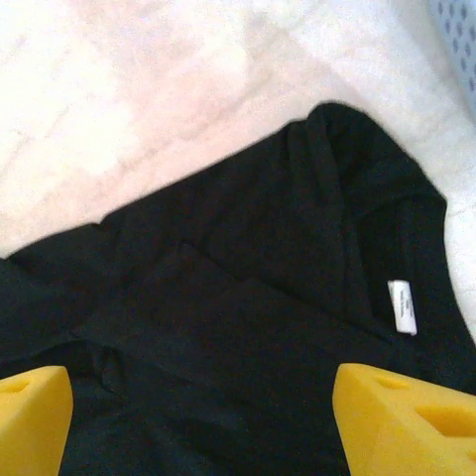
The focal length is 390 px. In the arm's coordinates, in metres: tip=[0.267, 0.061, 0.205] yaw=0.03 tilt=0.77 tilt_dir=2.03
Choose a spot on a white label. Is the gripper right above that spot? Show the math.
White label: pixel (402, 306)
Spot straight below the gripper: (305, 349)
Offset right in the image ≈ 0.062 m
Offset up in the image ≈ 0.027 m
Image right, in the arm's axes = (cos(yaw), sin(yaw)) = (cos(0.03), sin(0.03)) = (1.000, 0.030)
Image up, in the arm's axes = (-sin(yaw), cos(yaw)) = (-0.030, 1.000)
Move = offset right × image right + offset up × image up = 0.062 × (1.000, 0.030) + 0.027 × (-0.030, 1.000) = (0.061, 0.029) m
New position = tip + move = (0.267, 0.061) + (0.061, 0.029) = (0.328, 0.090) m
Distance to move = √(0.061² + 0.029²) = 0.068 m
Lined up (within 0.02 m)? 0.068 ≥ 0.02, so no
